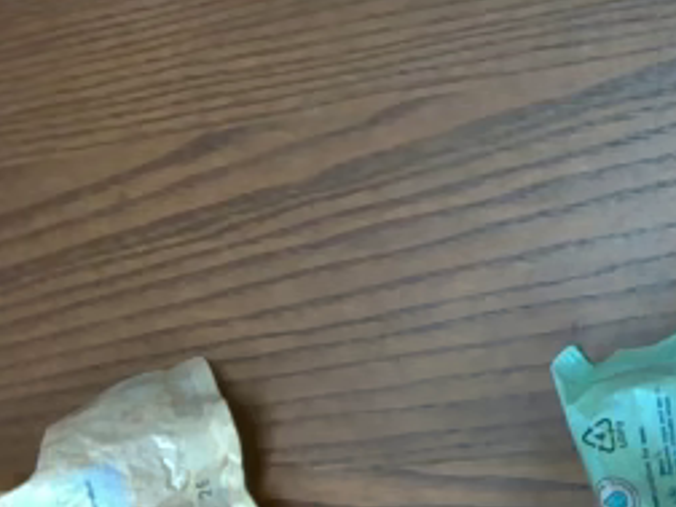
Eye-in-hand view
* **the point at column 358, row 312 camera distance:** 0.290 m
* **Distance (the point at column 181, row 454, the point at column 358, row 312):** 0.072 m
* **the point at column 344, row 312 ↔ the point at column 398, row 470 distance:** 0.054 m
